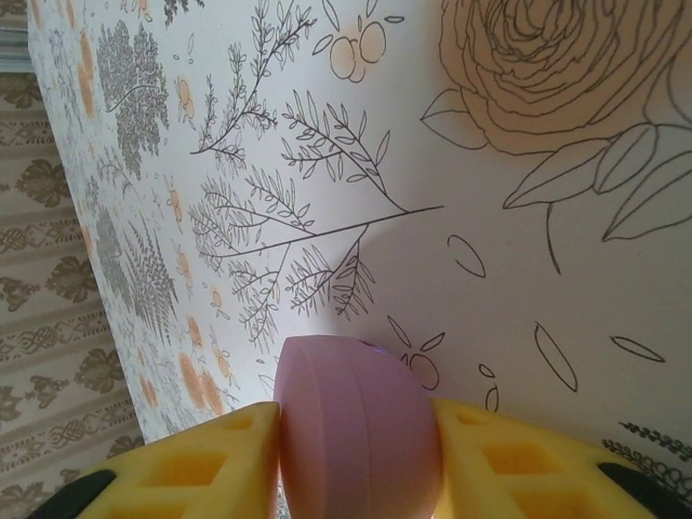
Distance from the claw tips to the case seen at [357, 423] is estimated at 0.017 metres.
